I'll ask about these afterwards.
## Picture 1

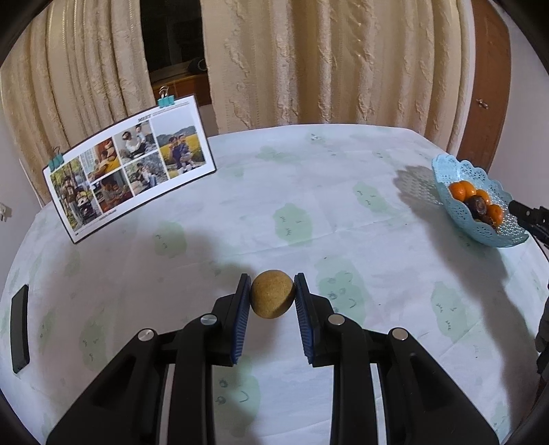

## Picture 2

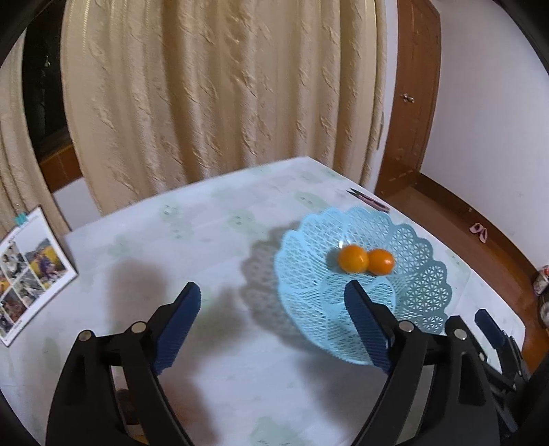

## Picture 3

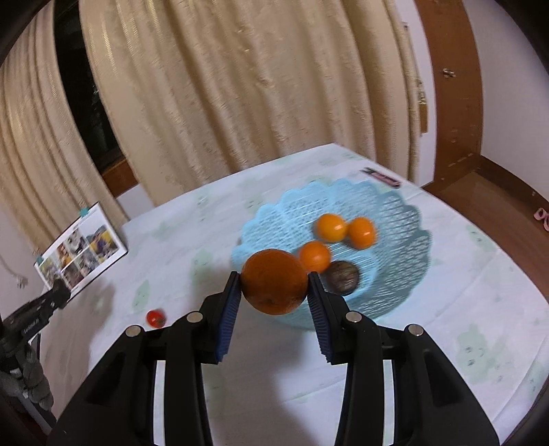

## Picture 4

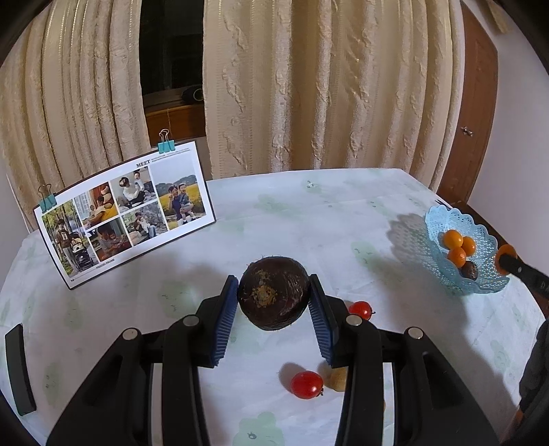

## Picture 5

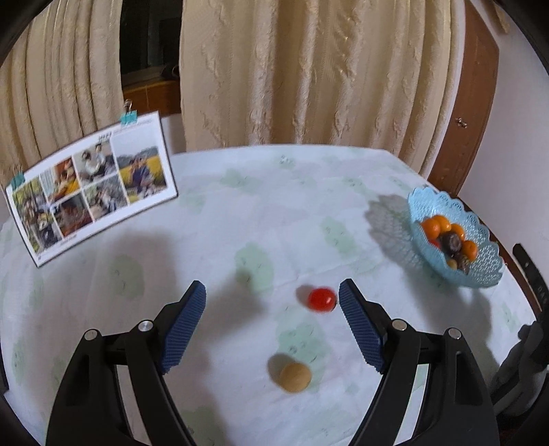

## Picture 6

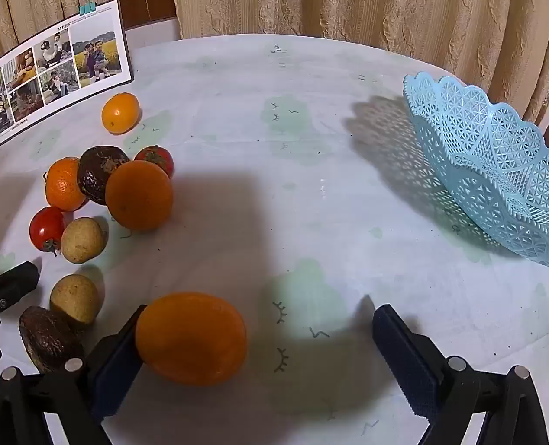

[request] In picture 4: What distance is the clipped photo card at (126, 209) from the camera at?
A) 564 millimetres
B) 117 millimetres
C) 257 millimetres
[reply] C) 257 millimetres
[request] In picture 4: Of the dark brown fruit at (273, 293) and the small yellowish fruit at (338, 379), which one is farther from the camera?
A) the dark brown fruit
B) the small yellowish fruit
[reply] B) the small yellowish fruit
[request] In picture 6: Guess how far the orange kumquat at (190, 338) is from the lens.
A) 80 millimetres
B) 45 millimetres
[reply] A) 80 millimetres
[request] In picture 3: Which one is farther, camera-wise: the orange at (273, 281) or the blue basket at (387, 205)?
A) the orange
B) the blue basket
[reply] B) the blue basket
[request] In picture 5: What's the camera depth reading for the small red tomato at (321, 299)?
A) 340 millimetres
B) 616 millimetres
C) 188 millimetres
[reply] C) 188 millimetres
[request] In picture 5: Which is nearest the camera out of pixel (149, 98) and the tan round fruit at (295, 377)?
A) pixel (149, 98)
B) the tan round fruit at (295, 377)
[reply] B) the tan round fruit at (295, 377)
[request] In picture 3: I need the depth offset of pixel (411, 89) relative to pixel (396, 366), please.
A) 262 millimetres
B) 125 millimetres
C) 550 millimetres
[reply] C) 550 millimetres
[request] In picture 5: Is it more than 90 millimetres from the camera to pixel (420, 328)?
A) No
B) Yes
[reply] B) Yes
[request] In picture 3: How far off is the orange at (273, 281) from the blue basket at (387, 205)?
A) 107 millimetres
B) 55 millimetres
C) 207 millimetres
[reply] C) 207 millimetres
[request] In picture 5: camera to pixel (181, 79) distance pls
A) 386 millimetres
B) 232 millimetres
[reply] A) 386 millimetres
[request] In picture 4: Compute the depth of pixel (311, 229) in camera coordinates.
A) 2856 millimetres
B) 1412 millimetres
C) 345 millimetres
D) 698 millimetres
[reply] C) 345 millimetres
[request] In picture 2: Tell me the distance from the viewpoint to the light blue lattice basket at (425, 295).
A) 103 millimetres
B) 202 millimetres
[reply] B) 202 millimetres
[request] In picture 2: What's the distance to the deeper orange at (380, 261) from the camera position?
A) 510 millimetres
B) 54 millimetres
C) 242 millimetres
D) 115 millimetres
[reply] C) 242 millimetres
